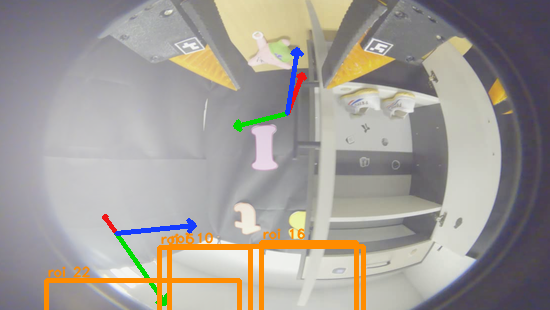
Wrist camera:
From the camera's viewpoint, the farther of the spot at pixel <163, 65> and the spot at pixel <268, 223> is the spot at pixel <268, 223>.
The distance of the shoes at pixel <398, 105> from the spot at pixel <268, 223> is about 1020 millimeters.
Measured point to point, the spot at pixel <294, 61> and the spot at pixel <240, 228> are 1279 millimeters apart.
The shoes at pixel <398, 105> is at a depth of 377 millimeters.
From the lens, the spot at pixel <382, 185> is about 590 millimeters away.
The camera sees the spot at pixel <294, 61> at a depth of 785 millimeters.
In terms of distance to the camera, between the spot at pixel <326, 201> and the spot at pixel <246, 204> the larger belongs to the spot at pixel <246, 204>.
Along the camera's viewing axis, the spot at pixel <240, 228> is 995 millimeters out.
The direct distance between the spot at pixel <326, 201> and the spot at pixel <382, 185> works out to 614 millimeters.
